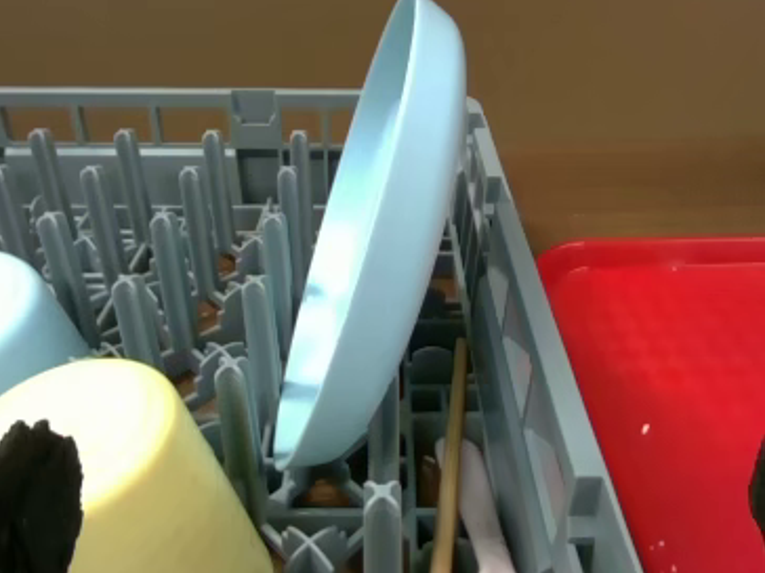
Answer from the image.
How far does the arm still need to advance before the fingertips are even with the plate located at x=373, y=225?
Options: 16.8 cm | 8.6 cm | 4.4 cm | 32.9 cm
8.6 cm

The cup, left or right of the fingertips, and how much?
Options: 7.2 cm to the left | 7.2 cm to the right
7.2 cm to the left

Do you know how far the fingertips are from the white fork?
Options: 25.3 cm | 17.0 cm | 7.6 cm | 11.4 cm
17.0 cm

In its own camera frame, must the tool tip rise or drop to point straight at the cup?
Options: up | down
down

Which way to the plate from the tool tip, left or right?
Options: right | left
left

